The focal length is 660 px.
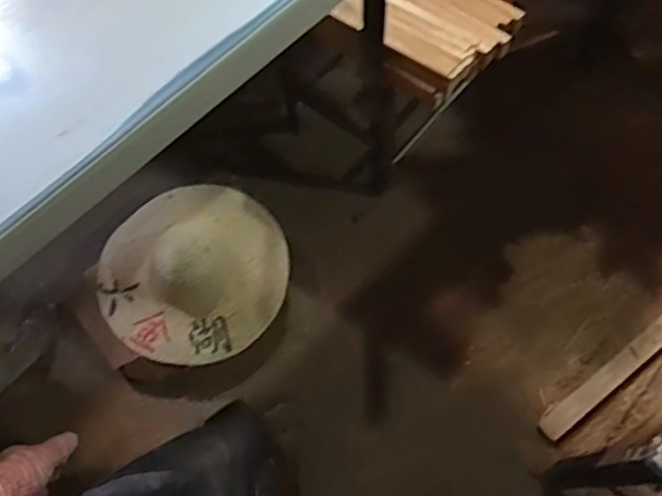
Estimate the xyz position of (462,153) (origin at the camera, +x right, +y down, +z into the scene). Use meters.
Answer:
(0.319, -0.228, 1.602)

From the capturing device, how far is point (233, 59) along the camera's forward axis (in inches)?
27.91

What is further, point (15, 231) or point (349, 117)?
point (349, 117)

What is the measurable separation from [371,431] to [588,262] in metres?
0.639

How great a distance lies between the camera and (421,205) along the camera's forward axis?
158.0cm

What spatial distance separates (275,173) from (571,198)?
2.404 feet

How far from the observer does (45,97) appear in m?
1.017

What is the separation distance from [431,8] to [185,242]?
2.193 ft

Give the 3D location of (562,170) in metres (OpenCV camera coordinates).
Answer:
(0.567, -0.191, 1.619)

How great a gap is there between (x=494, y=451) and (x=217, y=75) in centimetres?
108.4

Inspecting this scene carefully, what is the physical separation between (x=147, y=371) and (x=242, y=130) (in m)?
0.631

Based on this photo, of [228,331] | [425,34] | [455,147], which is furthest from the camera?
[455,147]

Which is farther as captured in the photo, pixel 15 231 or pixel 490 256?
pixel 490 256

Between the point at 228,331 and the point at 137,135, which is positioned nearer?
the point at 137,135

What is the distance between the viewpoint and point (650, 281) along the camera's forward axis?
1521 millimetres

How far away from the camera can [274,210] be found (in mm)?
1566

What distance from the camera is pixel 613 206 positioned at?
62.68 inches

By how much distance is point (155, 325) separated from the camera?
1.444 metres

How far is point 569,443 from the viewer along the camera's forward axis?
1415 mm

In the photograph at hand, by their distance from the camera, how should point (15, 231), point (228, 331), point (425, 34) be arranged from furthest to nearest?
point (228, 331) → point (425, 34) → point (15, 231)

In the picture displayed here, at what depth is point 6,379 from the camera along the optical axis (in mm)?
1400

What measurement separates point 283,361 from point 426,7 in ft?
2.670

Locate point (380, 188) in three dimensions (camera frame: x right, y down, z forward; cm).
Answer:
(11.9, -14.3, 160.1)
